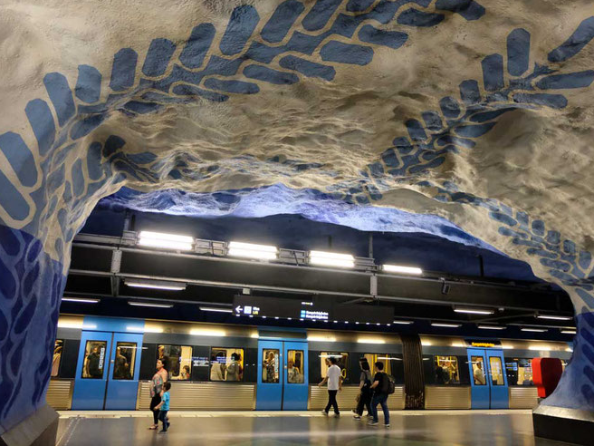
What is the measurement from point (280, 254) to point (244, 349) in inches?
142

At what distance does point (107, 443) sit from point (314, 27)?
5.84 m

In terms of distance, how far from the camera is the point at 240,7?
3158 mm

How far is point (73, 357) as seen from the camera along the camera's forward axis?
1096cm

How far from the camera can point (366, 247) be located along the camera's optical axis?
11.6 meters

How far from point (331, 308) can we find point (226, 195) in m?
4.95

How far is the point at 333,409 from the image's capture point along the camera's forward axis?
11.7 metres

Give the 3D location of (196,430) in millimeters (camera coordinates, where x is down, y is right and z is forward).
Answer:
(3468, -1670, 7694)

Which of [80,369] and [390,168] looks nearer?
[390,168]

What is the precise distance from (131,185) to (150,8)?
11.2ft

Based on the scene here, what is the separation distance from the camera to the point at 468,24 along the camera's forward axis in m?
3.41

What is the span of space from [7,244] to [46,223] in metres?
0.75

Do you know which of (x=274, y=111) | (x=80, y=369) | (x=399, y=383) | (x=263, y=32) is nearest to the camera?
(x=263, y=32)

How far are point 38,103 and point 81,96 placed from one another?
32 cm

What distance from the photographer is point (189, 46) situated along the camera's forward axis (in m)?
3.48

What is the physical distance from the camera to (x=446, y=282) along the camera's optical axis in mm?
10940

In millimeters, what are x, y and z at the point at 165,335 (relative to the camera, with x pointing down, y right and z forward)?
(2886, -3360, 11808)

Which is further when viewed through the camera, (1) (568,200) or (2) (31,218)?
(1) (568,200)

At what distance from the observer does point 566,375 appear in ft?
24.1

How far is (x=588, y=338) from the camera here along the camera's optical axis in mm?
6996

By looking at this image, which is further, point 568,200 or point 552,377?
point 552,377

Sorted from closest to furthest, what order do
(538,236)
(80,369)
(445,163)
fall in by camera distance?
(445,163)
(538,236)
(80,369)

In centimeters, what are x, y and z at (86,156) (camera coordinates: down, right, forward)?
(-68, -216, 480)
